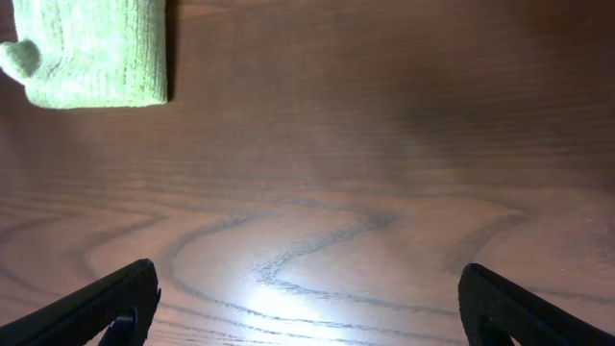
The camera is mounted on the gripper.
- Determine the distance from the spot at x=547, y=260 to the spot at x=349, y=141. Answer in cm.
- around 15.2 cm
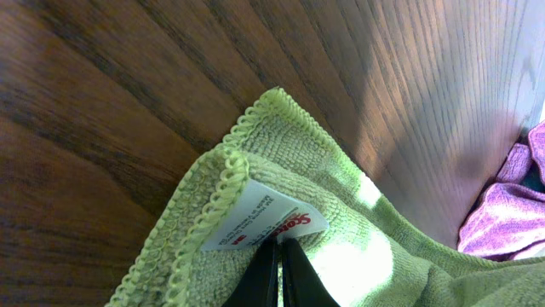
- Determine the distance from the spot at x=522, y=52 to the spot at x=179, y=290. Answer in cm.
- around 32.4 cm
